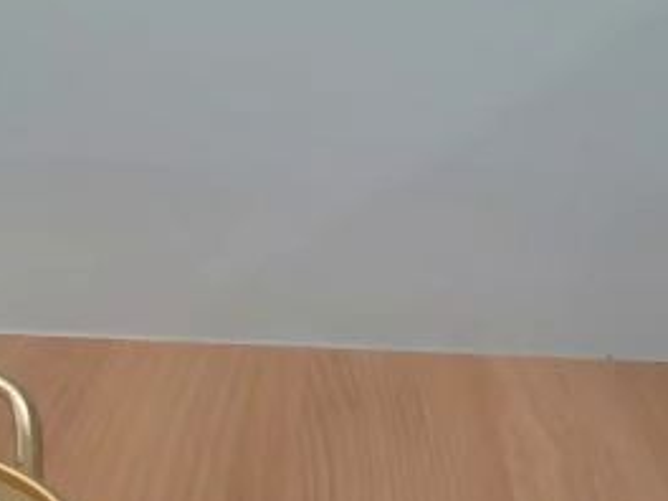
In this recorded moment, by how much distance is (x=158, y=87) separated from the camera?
0.46 meters

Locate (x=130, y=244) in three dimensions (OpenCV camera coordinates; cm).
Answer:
(-10.0, -0.2, 48.5)

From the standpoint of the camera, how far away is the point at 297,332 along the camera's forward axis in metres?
0.50

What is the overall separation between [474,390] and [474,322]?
44 millimetres

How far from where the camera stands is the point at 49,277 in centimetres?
49.3

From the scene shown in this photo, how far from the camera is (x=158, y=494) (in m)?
0.38

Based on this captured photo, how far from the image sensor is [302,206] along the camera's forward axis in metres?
0.47

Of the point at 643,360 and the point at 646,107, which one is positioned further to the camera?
the point at 643,360

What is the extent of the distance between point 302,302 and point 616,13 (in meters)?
0.20

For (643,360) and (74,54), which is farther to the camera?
(643,360)

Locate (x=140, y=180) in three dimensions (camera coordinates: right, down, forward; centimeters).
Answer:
(-9.2, -3.2, 47.3)

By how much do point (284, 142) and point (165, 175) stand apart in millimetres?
59

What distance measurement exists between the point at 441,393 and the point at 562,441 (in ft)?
0.21

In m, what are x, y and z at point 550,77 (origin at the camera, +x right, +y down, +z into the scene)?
(0.095, -0.076, 0.448)

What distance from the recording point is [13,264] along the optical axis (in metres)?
0.49

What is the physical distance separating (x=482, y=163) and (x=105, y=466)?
0.22 m

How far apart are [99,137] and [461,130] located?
0.17 meters

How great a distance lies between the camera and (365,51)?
44.7 centimetres

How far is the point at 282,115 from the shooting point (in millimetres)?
459

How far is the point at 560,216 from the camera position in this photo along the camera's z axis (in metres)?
0.47
